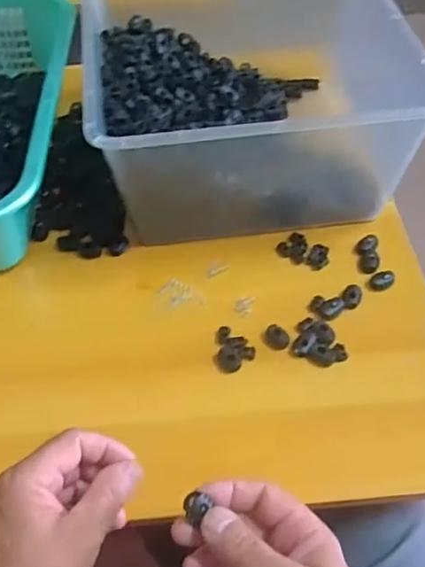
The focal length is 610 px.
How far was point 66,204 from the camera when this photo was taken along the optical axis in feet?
2.042

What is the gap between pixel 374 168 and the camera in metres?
0.644

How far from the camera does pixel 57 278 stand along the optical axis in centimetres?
56.7

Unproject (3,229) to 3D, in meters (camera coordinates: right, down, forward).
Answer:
(-0.182, -0.047, 0.530)

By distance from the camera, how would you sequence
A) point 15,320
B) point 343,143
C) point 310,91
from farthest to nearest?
point 310,91 → point 343,143 → point 15,320

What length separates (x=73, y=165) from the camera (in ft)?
2.165

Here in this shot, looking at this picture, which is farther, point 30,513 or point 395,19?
point 395,19

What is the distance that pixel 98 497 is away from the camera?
0.358 m

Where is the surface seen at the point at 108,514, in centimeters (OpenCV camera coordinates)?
(-6.2, 13.8, 35.8)

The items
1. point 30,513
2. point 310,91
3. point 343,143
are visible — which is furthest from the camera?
point 310,91

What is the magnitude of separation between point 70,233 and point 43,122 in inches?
4.20

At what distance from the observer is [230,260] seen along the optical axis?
582mm

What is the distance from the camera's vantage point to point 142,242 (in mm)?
587

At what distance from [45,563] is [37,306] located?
0.271 m

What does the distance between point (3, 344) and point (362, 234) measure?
0.352m

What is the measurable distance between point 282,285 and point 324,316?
0.052m

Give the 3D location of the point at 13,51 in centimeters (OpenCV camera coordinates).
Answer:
(-24.7, -28.7, 76.5)

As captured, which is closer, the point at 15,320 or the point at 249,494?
the point at 249,494

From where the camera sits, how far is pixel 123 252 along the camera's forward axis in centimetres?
58.2

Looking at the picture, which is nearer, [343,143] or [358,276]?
[358,276]

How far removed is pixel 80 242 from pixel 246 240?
0.161 metres

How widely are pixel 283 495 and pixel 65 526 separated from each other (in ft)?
0.420

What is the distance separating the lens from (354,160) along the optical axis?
0.659 meters
